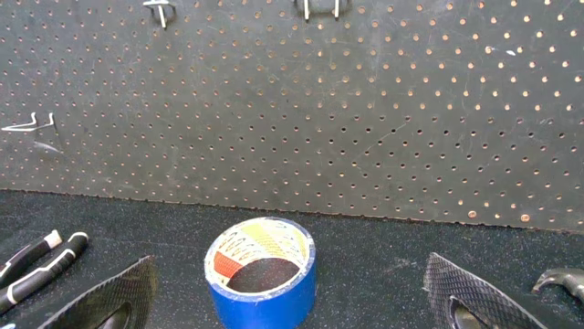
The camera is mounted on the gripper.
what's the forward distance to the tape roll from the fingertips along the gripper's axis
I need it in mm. 71 mm from the fingertips.
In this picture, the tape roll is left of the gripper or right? Should be left.
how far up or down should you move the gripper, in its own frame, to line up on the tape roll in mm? Nudge it 107 mm down.
